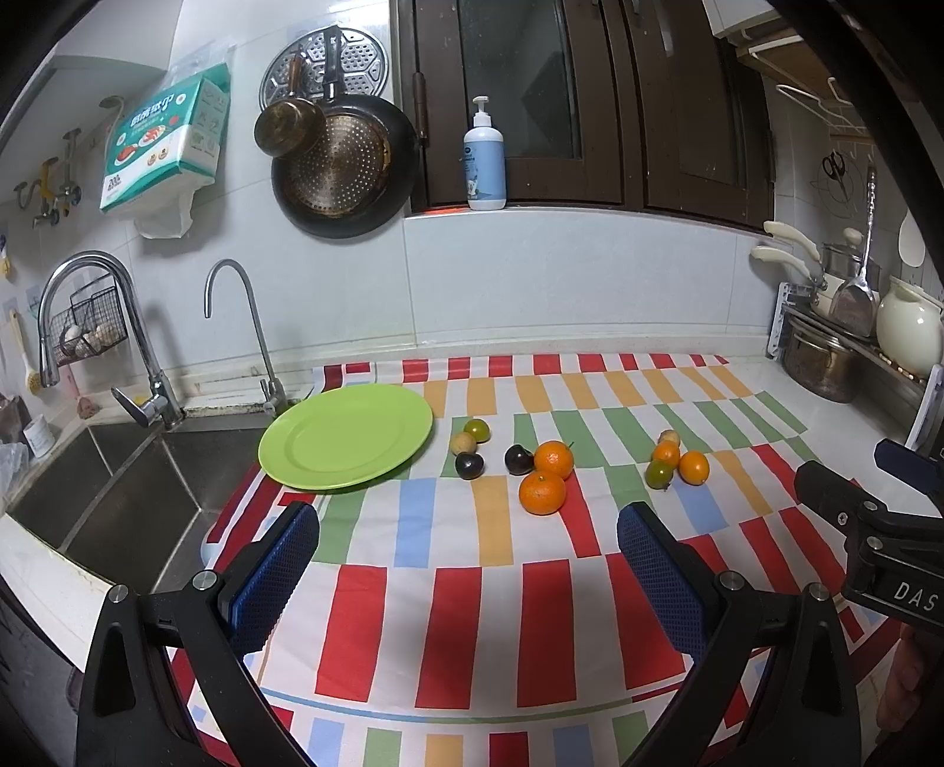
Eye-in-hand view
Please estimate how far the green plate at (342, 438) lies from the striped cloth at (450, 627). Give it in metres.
Straight line: 0.273 m.

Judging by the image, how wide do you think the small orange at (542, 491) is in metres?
It's about 0.041 m across.

